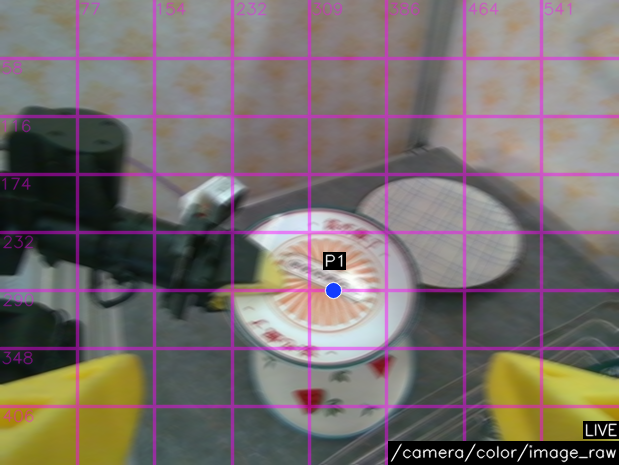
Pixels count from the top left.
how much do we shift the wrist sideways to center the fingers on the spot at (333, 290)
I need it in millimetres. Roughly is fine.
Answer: 19 mm right.
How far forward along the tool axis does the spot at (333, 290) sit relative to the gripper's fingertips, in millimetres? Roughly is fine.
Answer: 222 mm.
